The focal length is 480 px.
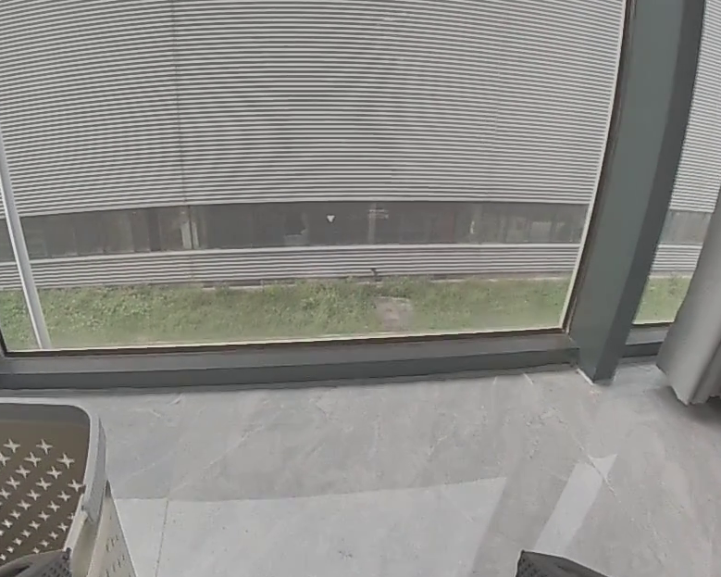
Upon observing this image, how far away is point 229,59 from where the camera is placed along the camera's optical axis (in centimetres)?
83.0

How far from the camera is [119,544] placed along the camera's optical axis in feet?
1.36

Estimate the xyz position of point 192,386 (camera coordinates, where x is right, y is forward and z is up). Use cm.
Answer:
(-37.0, 101.0, -21.8)

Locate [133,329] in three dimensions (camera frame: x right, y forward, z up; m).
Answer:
(-0.517, 1.021, -0.091)

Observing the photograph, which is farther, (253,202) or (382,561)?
(253,202)

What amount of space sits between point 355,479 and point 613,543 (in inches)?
18.15

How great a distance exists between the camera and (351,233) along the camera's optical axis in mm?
1039

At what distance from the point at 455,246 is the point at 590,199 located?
0.36m

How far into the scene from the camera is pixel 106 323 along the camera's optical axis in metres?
1.00

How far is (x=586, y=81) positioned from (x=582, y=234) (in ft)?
1.19

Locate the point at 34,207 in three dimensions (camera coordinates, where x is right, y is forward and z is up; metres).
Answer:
(-0.667, 0.852, 0.177)

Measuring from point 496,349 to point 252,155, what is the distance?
723mm

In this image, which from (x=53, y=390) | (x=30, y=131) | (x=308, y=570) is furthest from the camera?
(x=53, y=390)

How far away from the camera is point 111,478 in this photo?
747 mm

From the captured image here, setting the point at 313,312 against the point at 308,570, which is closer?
the point at 308,570

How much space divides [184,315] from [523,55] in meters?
0.92

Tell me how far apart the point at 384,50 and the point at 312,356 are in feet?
2.18

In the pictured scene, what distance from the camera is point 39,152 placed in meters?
0.81

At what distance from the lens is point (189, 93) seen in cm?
83.9

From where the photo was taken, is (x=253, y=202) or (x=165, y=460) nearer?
(x=165, y=460)

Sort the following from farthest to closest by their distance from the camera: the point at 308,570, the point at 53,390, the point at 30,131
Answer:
the point at 53,390, the point at 30,131, the point at 308,570

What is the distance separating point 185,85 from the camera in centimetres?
83.2

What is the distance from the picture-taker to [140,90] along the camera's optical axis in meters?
0.81
